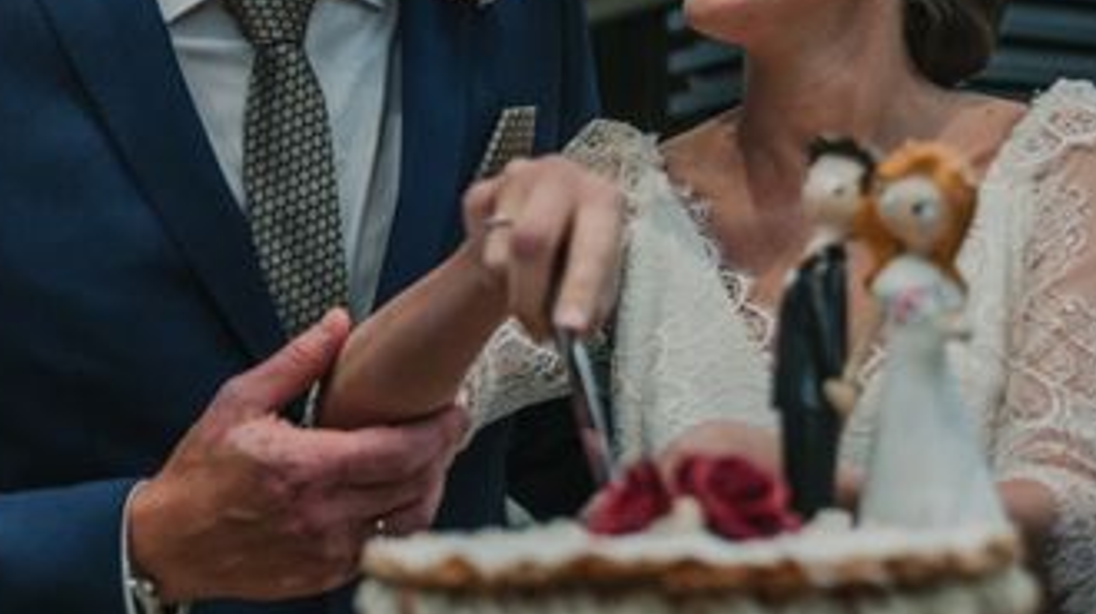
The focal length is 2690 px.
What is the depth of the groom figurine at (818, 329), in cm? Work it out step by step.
Endpoints: (841, 139), (794, 514)
Physical size ~ 18.9 cm
Size in pixels = sqrt((841 - 794)**2 + (514 - 139)**2) = 378 px
Distance = focal length * physical size / size in pixels = 2690 * 18.9 / 378 = 134.5 cm
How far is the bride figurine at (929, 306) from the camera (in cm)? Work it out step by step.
Endpoints: (927, 142), (932, 529)
Physical size ~ 19.2 cm
Size in pixels = sqrt((932 - 927)**2 + (529 - 142)**2) = 387 px
Distance = focal length * physical size / size in pixels = 2690 * 19.2 / 387 = 133.5 cm
